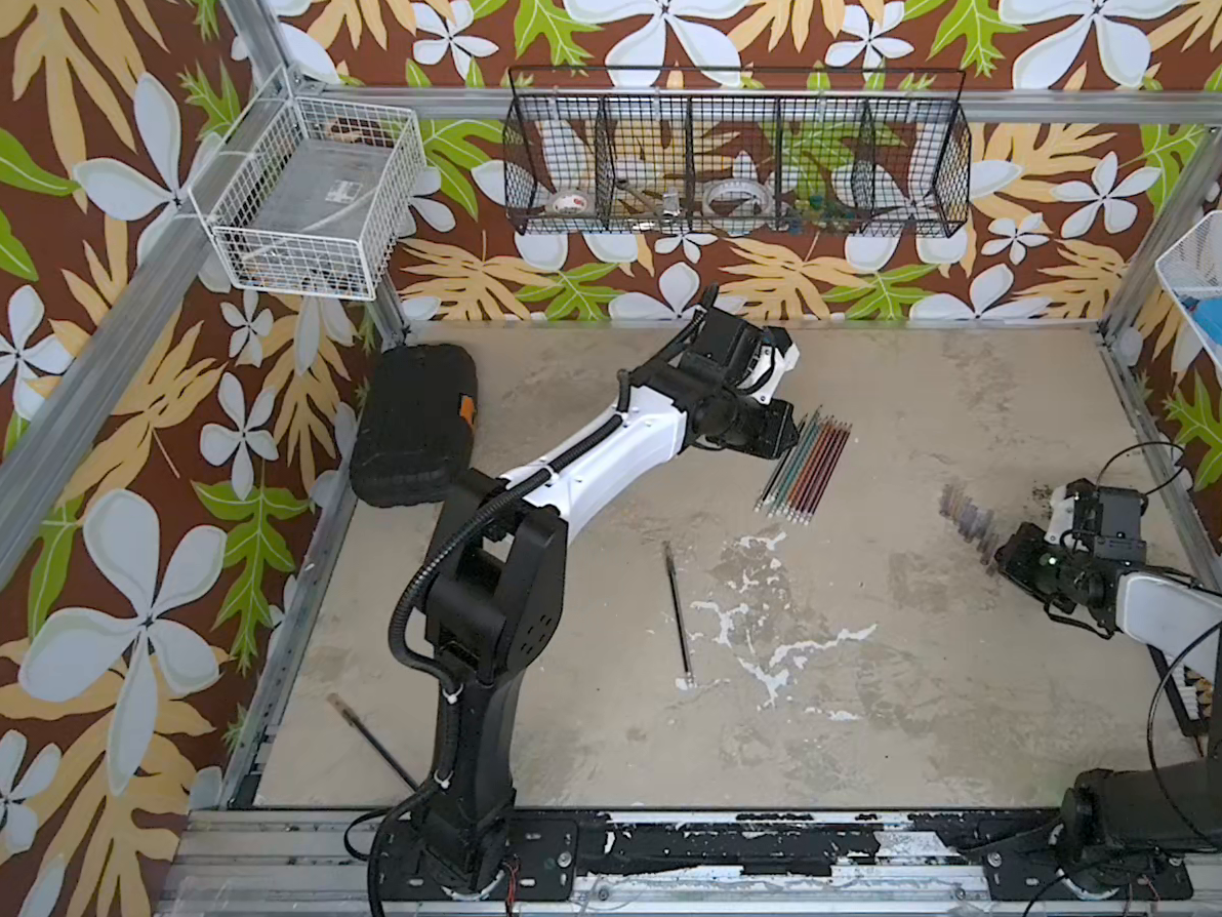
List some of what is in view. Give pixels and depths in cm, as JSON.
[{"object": "white wire basket", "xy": [294, 224], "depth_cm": 83.0}, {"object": "thin black rod", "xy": [353, 720], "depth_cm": 84.1}, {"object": "black plastic tool case", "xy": [415, 431], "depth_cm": 101.9}]
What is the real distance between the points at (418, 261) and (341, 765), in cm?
71.0
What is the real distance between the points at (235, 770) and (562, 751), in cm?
38.3
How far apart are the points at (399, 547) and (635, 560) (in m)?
0.309
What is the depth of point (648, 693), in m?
0.867
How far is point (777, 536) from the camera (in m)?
0.992
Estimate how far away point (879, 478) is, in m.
1.037
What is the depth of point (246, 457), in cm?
88.5
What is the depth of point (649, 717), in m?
0.845
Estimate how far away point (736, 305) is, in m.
1.244
